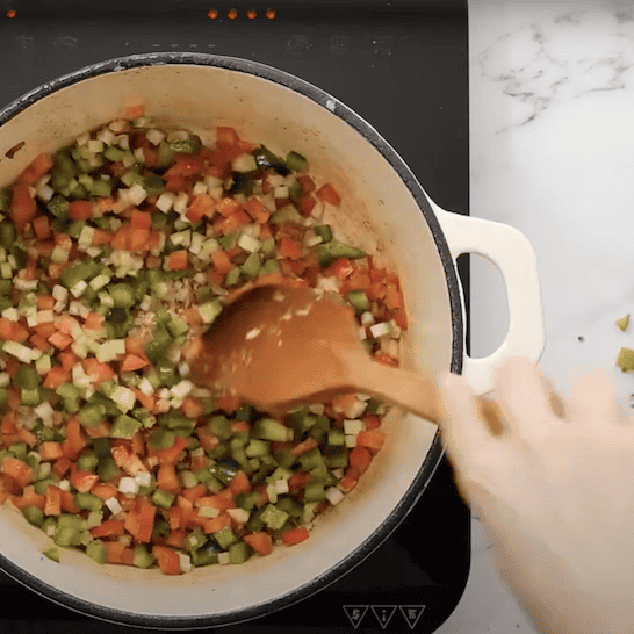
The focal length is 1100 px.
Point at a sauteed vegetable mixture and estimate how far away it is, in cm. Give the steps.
Position in the image: (125, 333)
Opposite edges: (119, 119), (189, 569)
Apparent size = sqrt((189 - 119)^2 + (569 - 119)^2) = 455 px
Actual size: about 23.9 cm
Distance = focal length * actual size / apparent size = 1100 * 23.9 / 455 = 57.8 cm
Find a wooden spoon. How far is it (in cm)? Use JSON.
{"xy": [338, 360], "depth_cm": 51.3}
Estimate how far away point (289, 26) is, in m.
0.564
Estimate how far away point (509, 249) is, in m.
0.491
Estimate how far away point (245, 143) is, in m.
0.591
